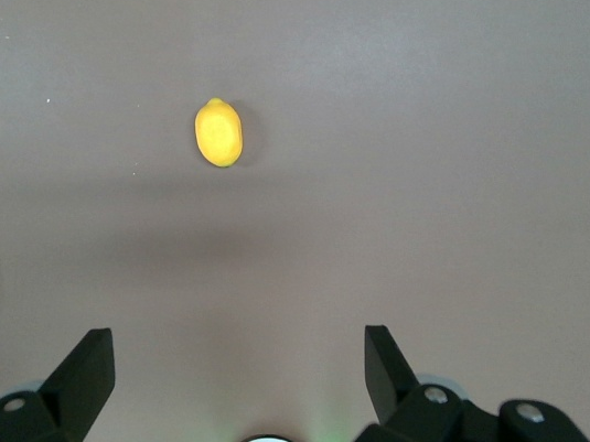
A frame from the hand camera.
How far am I from the lemon, measured at the fingertips? Roughly is fine.
about 40 centimeters
